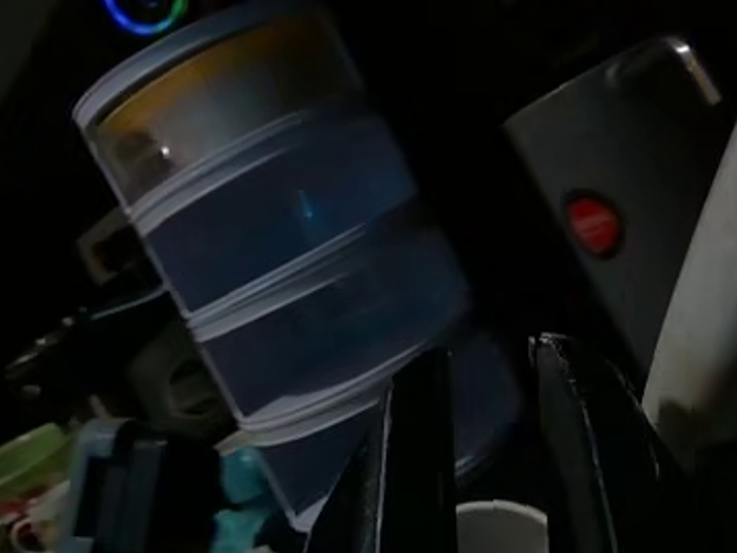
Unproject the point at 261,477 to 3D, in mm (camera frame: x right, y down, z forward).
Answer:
(-102, 192, 813)

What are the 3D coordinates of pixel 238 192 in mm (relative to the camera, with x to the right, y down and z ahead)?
(-99, -65, 647)

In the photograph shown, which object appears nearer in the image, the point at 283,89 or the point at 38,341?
the point at 283,89

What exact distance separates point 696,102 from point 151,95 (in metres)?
0.418

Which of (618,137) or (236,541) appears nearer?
(618,137)

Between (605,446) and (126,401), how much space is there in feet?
2.946

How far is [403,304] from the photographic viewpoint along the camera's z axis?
0.659m

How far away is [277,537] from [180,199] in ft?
0.972

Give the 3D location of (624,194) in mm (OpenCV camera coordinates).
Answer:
(148, -47, 470)

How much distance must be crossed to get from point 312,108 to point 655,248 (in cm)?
29.8

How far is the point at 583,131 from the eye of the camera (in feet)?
1.548

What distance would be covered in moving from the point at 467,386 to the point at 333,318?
0.122 meters

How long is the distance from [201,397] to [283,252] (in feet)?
1.101

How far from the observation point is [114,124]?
0.689 m

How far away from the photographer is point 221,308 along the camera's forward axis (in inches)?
26.68

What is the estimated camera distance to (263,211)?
0.649 metres

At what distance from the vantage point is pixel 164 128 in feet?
2.199

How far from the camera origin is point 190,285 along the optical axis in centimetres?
69.6

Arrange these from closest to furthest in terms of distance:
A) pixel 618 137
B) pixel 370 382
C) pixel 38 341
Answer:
pixel 618 137 → pixel 370 382 → pixel 38 341

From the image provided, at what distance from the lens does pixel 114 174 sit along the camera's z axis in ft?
2.337

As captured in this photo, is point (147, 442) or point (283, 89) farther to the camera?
point (283, 89)

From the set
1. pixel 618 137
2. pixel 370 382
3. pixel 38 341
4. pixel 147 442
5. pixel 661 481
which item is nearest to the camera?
pixel 661 481

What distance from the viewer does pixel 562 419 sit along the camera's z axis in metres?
0.086
